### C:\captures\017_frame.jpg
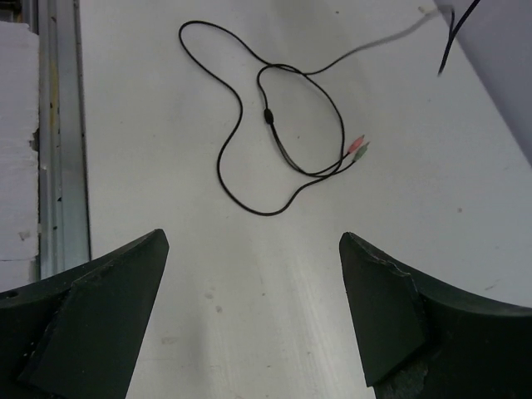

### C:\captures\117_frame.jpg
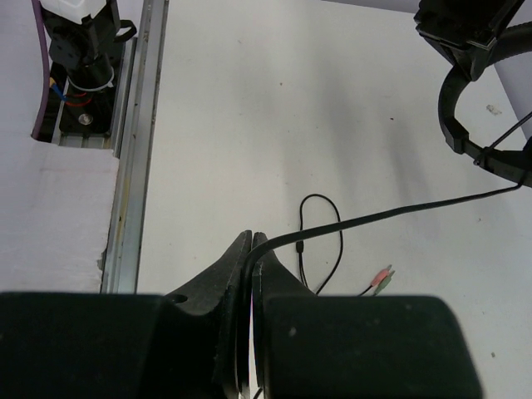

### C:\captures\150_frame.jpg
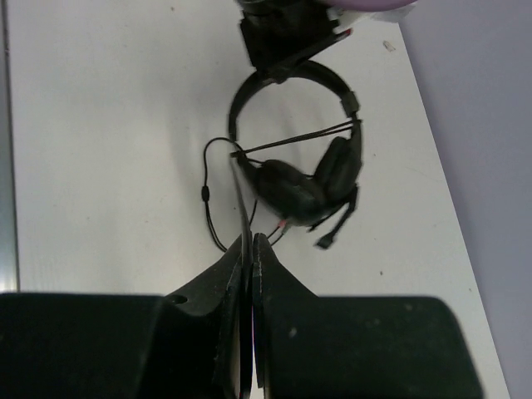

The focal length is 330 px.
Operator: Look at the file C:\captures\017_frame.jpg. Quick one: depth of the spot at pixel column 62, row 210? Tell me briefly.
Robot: Estimated at 30.8 cm.
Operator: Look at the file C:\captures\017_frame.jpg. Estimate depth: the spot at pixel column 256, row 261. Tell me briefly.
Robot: 34.7 cm, roughly.
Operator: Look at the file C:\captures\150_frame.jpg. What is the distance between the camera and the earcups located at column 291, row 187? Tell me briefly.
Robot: About 34.2 cm from the camera.
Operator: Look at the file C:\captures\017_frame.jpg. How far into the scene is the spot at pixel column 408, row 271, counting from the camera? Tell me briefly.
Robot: 10.0 cm or so.
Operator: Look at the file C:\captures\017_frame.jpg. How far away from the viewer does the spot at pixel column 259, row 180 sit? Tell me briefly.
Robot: Somewhere near 38.9 cm.
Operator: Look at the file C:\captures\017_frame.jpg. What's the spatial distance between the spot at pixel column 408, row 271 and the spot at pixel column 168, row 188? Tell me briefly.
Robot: About 29.3 cm apart.
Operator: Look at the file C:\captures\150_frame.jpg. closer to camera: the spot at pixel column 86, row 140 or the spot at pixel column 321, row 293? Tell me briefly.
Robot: Should be the spot at pixel column 86, row 140.
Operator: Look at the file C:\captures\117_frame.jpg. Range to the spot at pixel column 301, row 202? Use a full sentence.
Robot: The camera is 49.3 cm from the spot at pixel column 301, row 202.
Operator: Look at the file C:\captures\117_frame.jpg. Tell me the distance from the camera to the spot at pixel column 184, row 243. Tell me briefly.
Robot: 43.8 cm or so.
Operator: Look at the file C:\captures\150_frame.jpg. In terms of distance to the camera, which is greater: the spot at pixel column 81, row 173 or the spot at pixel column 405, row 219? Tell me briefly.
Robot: The spot at pixel column 405, row 219 is more distant.
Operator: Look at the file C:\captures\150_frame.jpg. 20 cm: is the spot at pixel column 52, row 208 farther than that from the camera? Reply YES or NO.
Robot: YES
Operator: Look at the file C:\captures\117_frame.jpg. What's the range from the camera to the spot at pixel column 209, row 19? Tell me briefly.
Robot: Close to 62.0 cm.
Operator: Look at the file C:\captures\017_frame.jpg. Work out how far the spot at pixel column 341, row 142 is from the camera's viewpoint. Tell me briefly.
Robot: Estimated at 45.7 cm.
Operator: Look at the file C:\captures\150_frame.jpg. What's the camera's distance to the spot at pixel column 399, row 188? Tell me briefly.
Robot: Roughly 58.6 cm.
